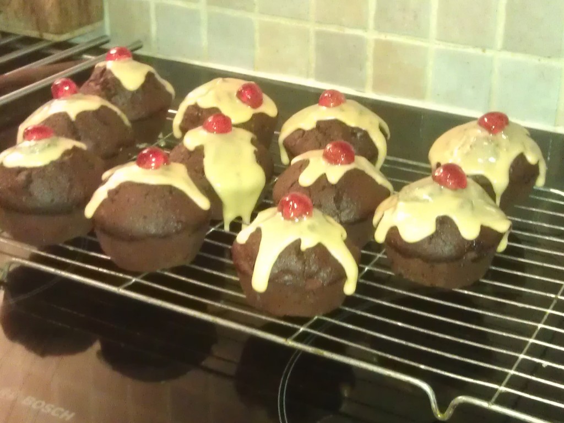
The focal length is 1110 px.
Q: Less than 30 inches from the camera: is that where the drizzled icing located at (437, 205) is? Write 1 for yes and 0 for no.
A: 1
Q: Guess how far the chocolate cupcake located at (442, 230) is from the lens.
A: The camera sees the chocolate cupcake located at (442, 230) at a depth of 63.7 centimeters.
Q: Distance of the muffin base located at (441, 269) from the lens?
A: The distance from the camera to the muffin base located at (441, 269) is 63.9 centimeters.
